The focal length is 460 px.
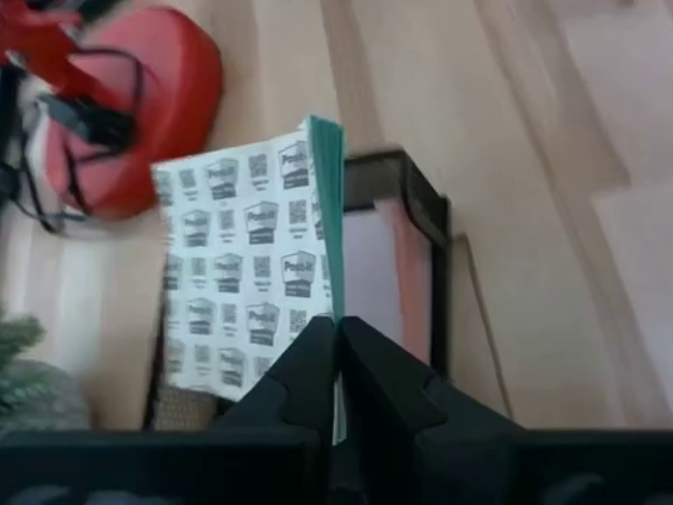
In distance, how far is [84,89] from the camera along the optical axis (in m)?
0.27

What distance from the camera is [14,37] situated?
0.23 meters

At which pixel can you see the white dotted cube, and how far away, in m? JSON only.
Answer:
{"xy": [250, 267], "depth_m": 0.133}

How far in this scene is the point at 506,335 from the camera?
18.7 cm

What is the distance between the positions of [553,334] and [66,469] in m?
0.18

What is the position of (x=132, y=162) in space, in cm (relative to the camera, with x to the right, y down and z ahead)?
(-12.1, -5.4, 25.9)

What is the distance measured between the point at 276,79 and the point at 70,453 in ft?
0.92

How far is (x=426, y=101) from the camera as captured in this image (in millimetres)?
233

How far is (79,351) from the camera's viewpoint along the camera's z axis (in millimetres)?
292

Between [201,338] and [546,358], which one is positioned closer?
[201,338]

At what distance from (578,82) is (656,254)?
0.08m

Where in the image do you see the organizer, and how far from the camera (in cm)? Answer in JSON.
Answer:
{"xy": [425, 240], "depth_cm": 17.9}

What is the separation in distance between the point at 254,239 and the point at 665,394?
0.15 meters

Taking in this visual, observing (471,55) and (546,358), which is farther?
(471,55)

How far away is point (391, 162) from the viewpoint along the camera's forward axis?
15.9 centimetres

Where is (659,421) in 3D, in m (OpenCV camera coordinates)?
(0.106, 0.056, 0.159)

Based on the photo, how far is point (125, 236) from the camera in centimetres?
30.2

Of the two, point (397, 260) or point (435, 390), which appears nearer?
point (435, 390)

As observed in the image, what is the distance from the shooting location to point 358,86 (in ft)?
0.83
